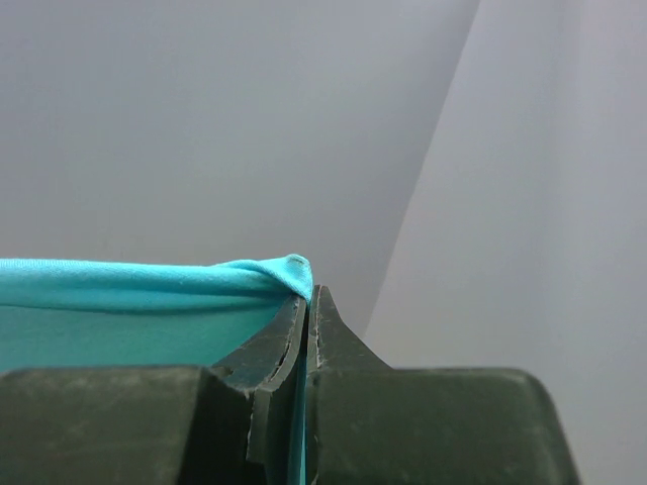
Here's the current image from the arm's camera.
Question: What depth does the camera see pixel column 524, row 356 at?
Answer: Depth: 0.587 m.

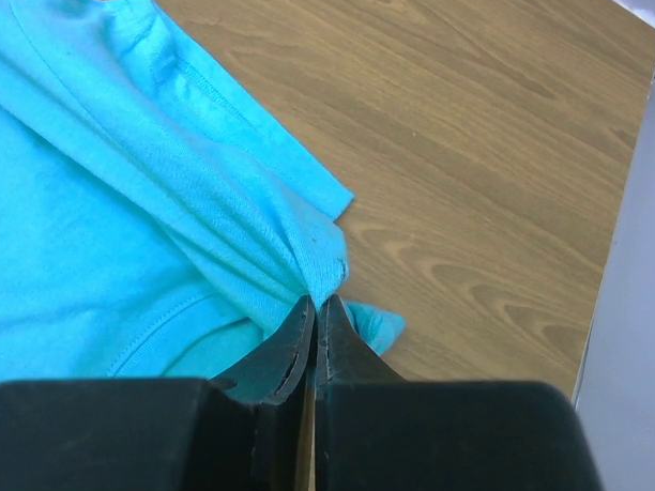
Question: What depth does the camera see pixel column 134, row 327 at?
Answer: Depth: 0.190 m.

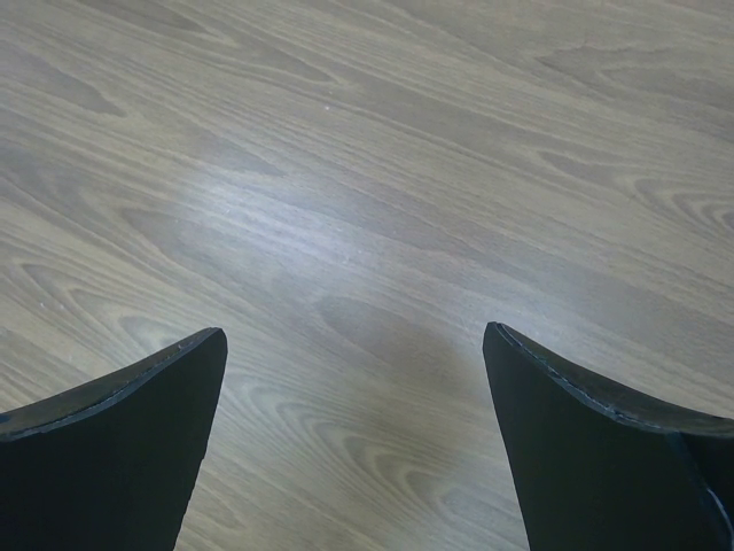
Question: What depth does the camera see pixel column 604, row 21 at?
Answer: Depth: 0.282 m.

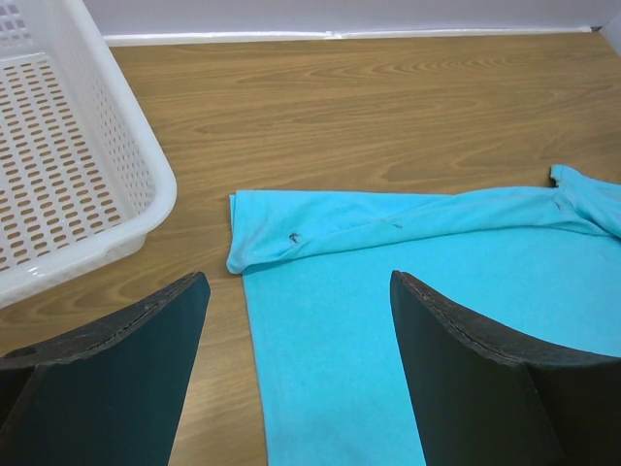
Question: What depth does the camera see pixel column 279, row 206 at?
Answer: Depth: 0.388 m.

